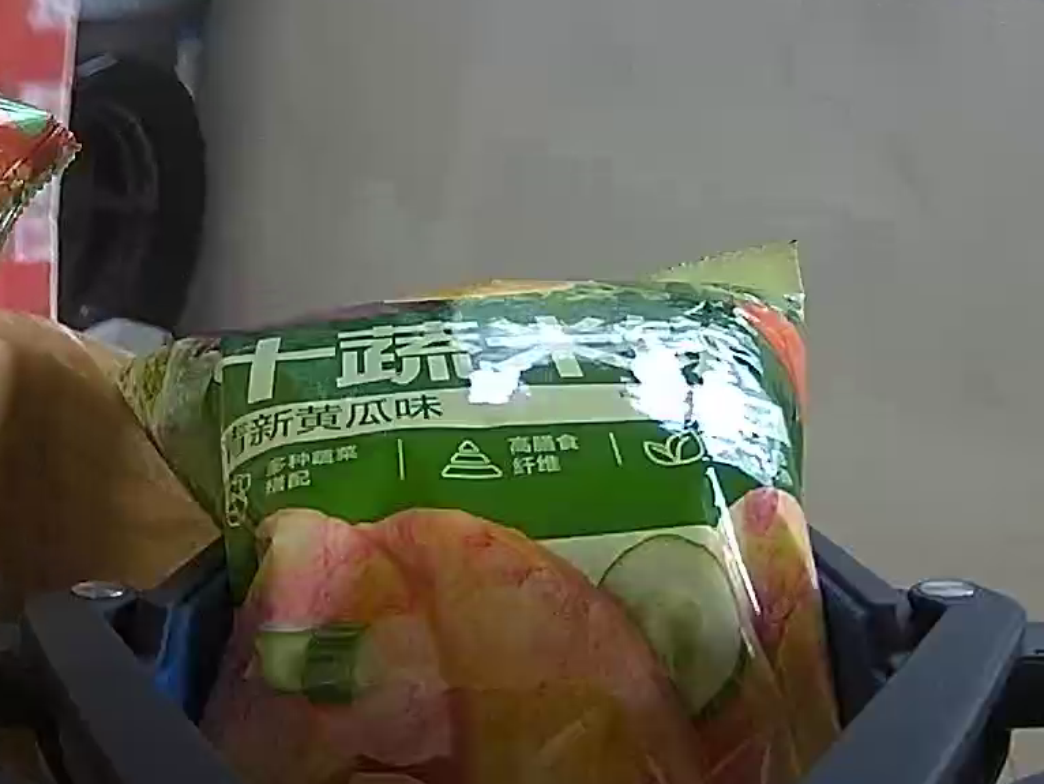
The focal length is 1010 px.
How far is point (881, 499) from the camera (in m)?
1.368
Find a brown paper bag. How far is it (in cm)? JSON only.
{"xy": [30, 481], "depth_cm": 33.4}
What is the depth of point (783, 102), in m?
1.261
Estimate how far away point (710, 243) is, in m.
1.327
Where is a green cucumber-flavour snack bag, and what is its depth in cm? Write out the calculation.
Pixel: (522, 561)
Opposite edges: (237, 613), (807, 533)
Size in the image = √((807 - 237)² + (613 - 533)²) = 576 px
True size ≈ 6.4 cm
Depth = focal length · true size / size in the image = 1010 · 6.4 / 576 = 11.2 cm
